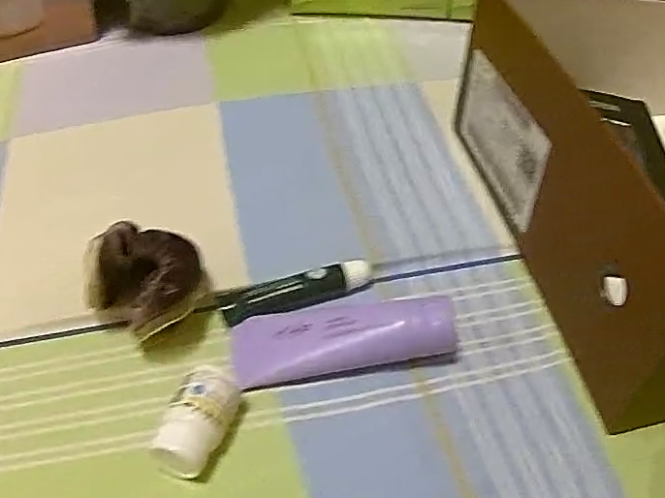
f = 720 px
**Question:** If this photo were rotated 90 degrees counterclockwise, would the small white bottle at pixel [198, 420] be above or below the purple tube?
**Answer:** below

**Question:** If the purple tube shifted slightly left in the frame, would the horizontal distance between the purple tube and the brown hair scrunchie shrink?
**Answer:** yes

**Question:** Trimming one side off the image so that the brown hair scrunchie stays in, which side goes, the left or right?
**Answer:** right

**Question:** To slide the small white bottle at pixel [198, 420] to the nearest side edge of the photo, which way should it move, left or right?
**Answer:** left

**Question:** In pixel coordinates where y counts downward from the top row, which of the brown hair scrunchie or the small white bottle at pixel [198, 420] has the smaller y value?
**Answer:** the brown hair scrunchie

